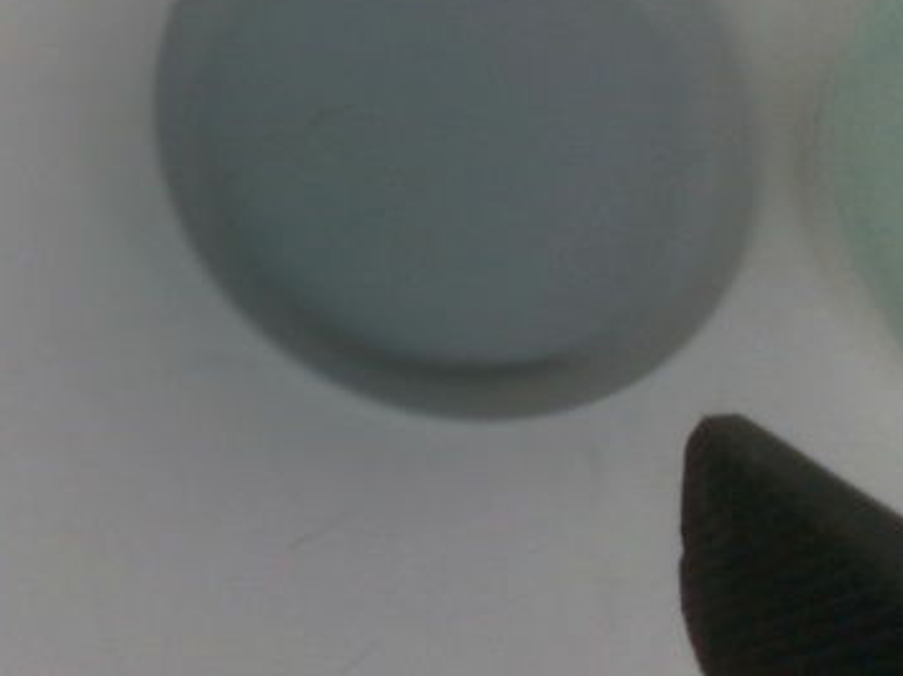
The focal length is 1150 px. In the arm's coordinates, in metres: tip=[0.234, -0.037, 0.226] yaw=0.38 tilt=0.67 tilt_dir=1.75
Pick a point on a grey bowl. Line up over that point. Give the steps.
Grey bowl: at (457, 128)
Where the gripper would land: (224, 529)
Offset right in the image ~ 0.073 m
Offset up in the image ~ 0.114 m
Image right, in the arm's axes = (cos(yaw), sin(yaw)) = (cos(0.38), sin(0.38)) = (0.929, 0.371)
Image up, in the arm's axes = (-sin(yaw), cos(yaw)) = (-0.371, 0.929)
Move = offset right * image right + offset up * image up = 0.073 * (0.929, 0.371) + 0.114 * (-0.371, 0.929) = (0.026, 0.133) m
New position = tip + move = (0.234, -0.037) + (0.026, 0.133) = (0.260, 0.096) m
Length of the move = sqrt(0.026**2 + 0.133**2) = 0.136 m
Lined up before the move (within 0.02 m)? 0.136 >= 0.02, so no
